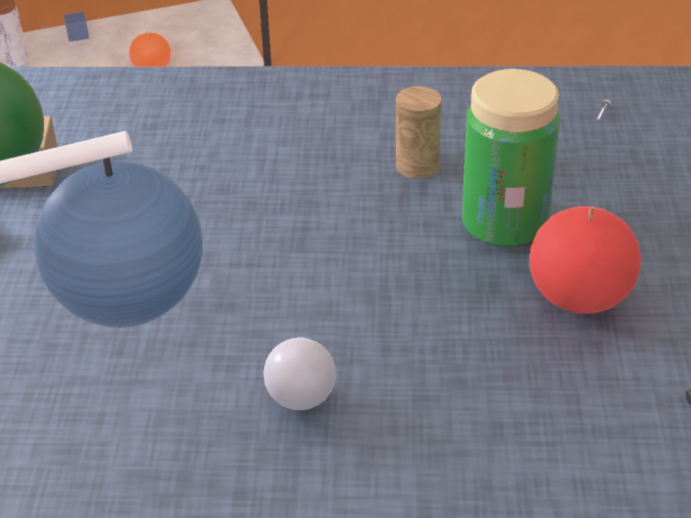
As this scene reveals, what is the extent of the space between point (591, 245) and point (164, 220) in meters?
0.42

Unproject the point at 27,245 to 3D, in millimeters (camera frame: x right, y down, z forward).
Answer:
(-223, -10, 882)

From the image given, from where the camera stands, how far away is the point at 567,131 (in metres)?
0.97

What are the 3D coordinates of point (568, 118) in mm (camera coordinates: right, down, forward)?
(174, -110, 987)

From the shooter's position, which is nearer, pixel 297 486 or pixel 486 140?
pixel 297 486

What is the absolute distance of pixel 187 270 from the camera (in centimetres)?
42.1

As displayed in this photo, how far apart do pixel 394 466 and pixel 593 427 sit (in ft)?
0.40

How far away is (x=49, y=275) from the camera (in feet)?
1.36

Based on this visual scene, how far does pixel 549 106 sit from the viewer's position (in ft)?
2.63

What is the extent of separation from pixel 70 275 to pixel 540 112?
1.496 feet

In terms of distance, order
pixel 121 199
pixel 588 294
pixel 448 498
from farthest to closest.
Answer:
pixel 588 294
pixel 448 498
pixel 121 199

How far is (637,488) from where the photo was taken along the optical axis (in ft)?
2.31

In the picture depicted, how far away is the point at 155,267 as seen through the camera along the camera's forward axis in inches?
16.10

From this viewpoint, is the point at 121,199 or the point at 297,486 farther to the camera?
the point at 297,486

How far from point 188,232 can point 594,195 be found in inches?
21.48

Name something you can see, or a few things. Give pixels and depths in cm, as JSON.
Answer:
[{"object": "cylinder", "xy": [417, 132], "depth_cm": 90.5}]

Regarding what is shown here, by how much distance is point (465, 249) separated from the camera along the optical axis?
2.847 feet

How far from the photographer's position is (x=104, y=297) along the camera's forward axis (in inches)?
16.09
